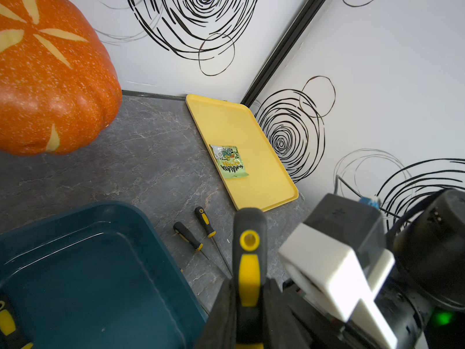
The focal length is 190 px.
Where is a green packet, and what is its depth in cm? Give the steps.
Pixel: (225, 154)
Edges: (223, 146), (235, 177)
Size in the image = √((235 − 223)² + (177 − 146)²) = 33 px
Real size ≈ 9.0 cm
Depth = focal length × real size / size in the image = 190 × 9.0 / 33 = 51.8 cm
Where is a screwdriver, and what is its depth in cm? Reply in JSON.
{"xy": [200, 213], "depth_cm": 38.4}
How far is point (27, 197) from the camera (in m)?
0.259
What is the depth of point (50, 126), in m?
0.236
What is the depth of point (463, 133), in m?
0.441
